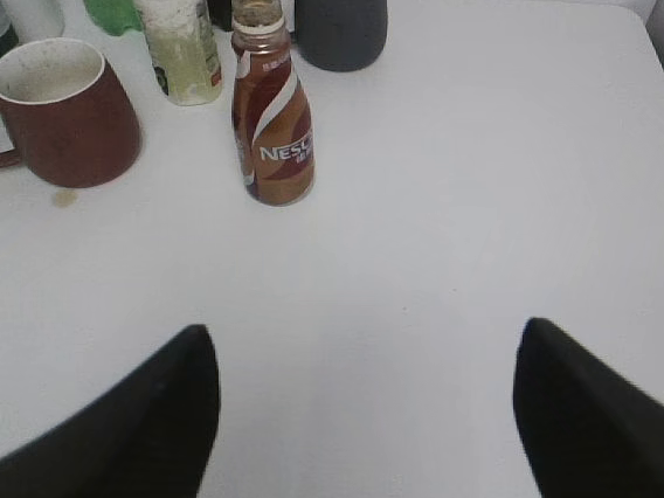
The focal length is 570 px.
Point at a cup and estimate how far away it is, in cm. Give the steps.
Location: (66, 108)
Edges: (70, 39), (70, 186)
Size in pixels = 186 - 39 = 147 px
Physical size ~ 10.8 cm
Distance from the camera = focal length * physical size / size in pixels = 570 * 10.8 / 147 = 41.9 cm
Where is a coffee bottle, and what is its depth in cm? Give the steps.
Location: (271, 116)
Edges: (233, 98), (304, 94)
Size in pixels = sqrt((304 - 233)**2 + (98 - 94)**2) = 71 px
Physical size ~ 4.6 cm
Distance from the camera = focal length * physical size / size in pixels = 570 * 4.6 / 71 = 36.9 cm
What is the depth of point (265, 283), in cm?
40.0
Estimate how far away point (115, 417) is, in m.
0.083
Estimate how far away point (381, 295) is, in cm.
39.8
